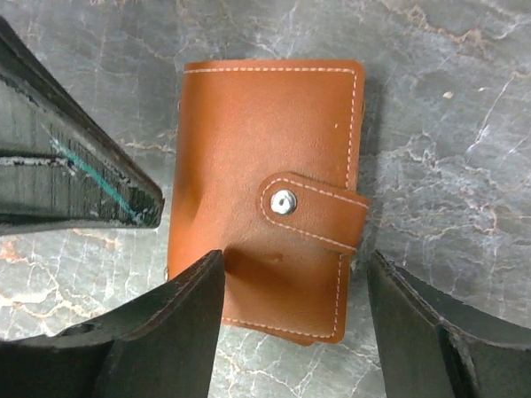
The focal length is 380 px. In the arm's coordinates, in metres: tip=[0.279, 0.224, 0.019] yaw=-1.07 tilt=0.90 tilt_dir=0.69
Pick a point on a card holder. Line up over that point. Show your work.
Card holder: at (269, 206)
Where the gripper would land: (296, 257)
Gap right in the picture ≈ -0.007 m
Gap up in the picture ≈ 0.020 m
Picture right, in the arm's axes = (cos(yaw), sin(yaw)) = (cos(-1.07), sin(-1.07)) = (0.480, -0.877)
Picture up, in the arm's axes = (-sin(yaw), cos(yaw)) = (0.877, 0.480)
Move = gap right × picture right + gap up × picture up = -0.007 × (0.480, -0.877) + 0.020 × (0.877, 0.480) = (0.014, 0.016) m
New position = tip + move = (0.279, 0.224) + (0.014, 0.016) = (0.293, 0.240) m
Length of the move = √(0.014² + 0.016²) = 0.021 m
Lined up already (within 0.02 m)? 0.021 ≥ 0.02, so no
